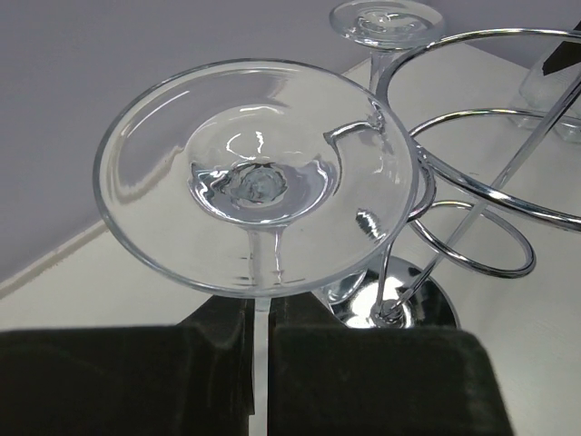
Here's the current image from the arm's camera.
Need the closer of the surface at 7,323 and the surface at 239,183 to the camera.
Answer: the surface at 239,183
What's the as-the-crow-flies distance from the surface at 411,125 to the surface at 286,41?
Answer: roughly 22.6 centimetres
Report the depth value at the surface at 286,41.
Answer: roughly 46.1 centimetres
is the surface at 477,172 behind the surface at 520,78 depth-wise
Yes or no?
Answer: no
Report the point-to-point distance between the surface at 493,334 and the surface at 239,183.
Answer: roughly 31.9 centimetres
What's the range from the camera to the surface at 411,125?
Answer: roughly 54.5 centimetres
Depth reading at the surface at 493,334?
Answer: roughly 34.5 centimetres
